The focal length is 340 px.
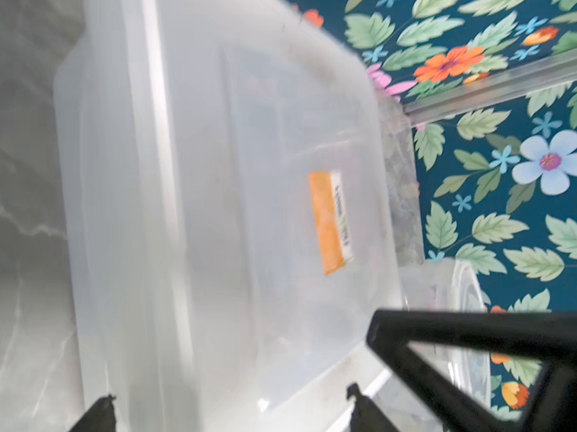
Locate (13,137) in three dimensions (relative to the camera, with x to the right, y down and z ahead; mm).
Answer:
(-109, -29, 120)

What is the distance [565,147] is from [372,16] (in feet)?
1.227

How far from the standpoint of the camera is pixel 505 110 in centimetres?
59.9

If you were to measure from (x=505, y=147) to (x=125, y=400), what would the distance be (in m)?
0.654

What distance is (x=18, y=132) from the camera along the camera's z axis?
0.121 m

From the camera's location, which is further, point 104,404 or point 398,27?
point 398,27

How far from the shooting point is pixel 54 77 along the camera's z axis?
0.135m

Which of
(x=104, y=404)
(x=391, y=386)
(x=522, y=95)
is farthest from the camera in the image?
(x=522, y=95)

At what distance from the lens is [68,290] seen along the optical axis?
0.130 m

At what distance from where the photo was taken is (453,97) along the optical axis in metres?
0.602

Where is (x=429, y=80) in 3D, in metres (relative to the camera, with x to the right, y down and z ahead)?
(0.210, -0.192, 0.555)

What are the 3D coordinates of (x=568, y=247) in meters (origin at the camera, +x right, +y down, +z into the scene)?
(0.403, 0.045, 0.559)

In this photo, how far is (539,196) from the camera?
577mm

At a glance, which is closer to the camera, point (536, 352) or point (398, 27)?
point (536, 352)

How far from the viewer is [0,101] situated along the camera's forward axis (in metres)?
0.117

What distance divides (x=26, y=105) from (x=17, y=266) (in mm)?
62

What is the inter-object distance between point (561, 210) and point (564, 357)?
0.558 metres

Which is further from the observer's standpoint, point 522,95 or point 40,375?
point 522,95

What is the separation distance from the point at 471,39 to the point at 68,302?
52.4 centimetres

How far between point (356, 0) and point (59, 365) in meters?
0.386

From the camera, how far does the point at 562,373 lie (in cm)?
11.0

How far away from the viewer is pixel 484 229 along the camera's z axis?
0.613 m

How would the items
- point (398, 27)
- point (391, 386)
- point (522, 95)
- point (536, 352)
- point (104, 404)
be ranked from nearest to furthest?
point (104, 404), point (536, 352), point (391, 386), point (398, 27), point (522, 95)
